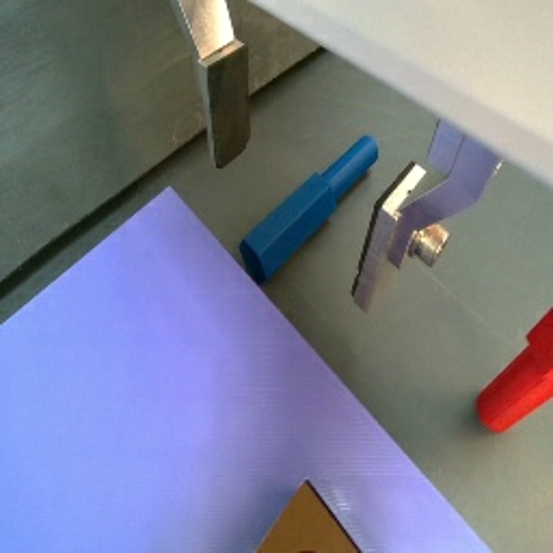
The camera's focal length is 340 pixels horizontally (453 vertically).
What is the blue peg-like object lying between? It is lying between the two metal gripper fingers, beside the corner of the purple panel.
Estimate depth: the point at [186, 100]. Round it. approximately 22 centimetres
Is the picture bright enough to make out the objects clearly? Yes, it is lit well enough.
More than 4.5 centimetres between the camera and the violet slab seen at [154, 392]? yes
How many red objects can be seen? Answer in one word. One
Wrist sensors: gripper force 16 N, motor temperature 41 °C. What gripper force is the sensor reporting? 16 N
